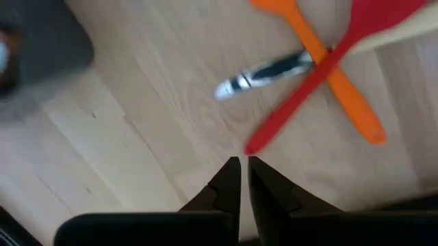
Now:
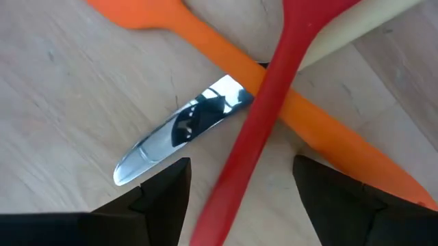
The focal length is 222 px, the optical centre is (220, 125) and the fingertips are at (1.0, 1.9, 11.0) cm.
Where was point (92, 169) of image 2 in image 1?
[201, 85]
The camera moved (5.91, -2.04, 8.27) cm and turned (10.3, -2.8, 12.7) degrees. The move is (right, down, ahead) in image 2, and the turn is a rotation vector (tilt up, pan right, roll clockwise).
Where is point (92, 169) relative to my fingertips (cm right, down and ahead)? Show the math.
Match in image 1: (201, 85)
Lens distortion: small
Corrected for the turn = (201, 85) rotated by (-10.3, 2.8, -12.7) degrees = (208, 129)
Parallax in x = 208 - 92 = 116 px
Pixels from centre = 208 - 220 = -12 px
Depth = (focal length * move right - pixels from centre * move ahead) / parallax = (222 * 5.91 - (-12) * 8.27) / 116 = (1312.02 - (-99.24)) / 116 = 1411.26 / 116 = 12.2 cm
Right of the camera = (x - centre x) * depth / focal length = (92 - 220) * 12.2 / 222 = -7.0 cm
Down from the camera = (y - centre y) * depth / focal length = (169 - 125) * 12.2 / 222 = 2.4 cm
Offset = (right, down, depth) - fingertips = (-7.0, 2.4, 12.2) - (1.0, 1.9, 11.0) = (-8.0, 0.5, 1.2) cm
Between the fingers? no
